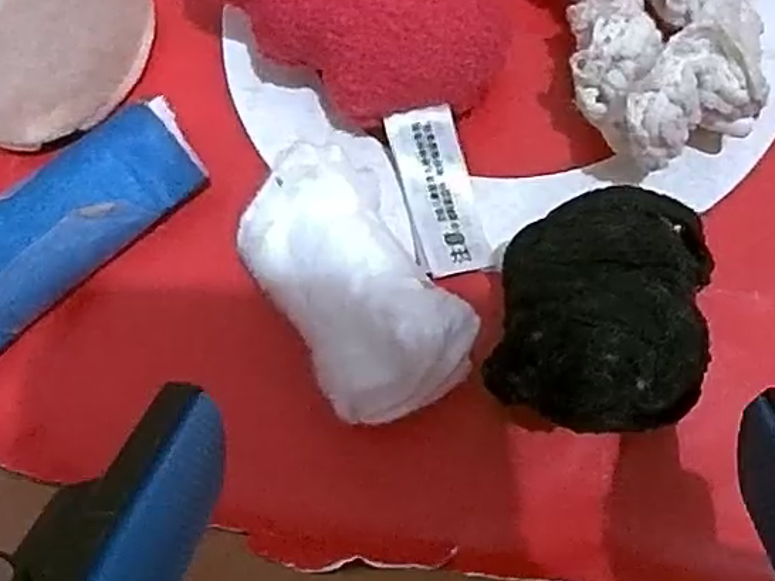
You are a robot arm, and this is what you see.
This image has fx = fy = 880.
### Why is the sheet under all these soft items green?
It's actually red.

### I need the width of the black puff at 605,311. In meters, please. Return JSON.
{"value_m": 0.04}

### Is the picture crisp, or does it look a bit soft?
A bit soft, with fine detail smeared.

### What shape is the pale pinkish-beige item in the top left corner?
It looks round and flat, like a disc that is partly cut off by the frame.

